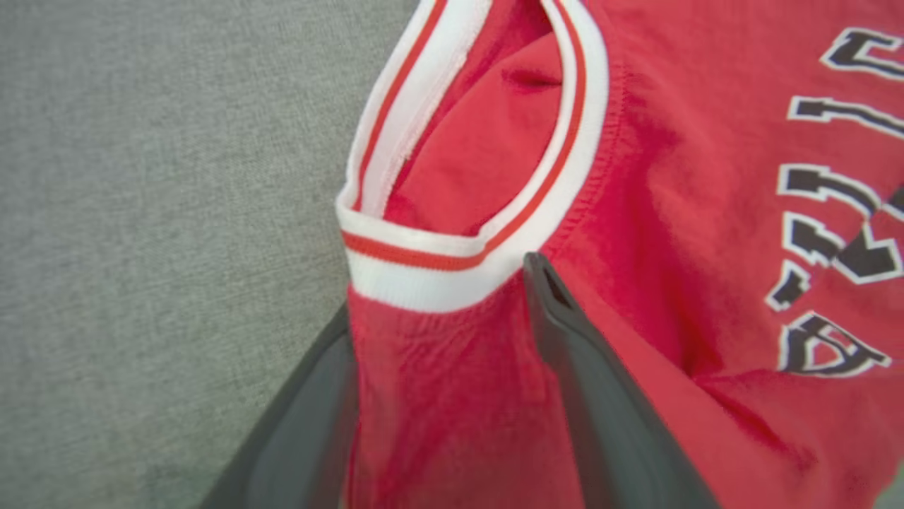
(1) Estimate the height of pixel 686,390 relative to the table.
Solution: It's 1.6 cm up.
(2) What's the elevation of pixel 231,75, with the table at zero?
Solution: Its height is 0.0 cm.
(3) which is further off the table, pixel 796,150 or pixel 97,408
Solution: It's pixel 796,150.
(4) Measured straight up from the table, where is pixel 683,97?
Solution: It's 1.9 cm up.
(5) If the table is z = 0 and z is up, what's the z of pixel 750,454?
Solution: Its height is 1.8 cm.
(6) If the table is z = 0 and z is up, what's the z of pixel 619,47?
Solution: Its height is 1.6 cm.
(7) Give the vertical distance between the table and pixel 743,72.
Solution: It's 2.3 cm up.
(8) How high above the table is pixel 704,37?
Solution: Its height is 2.1 cm.
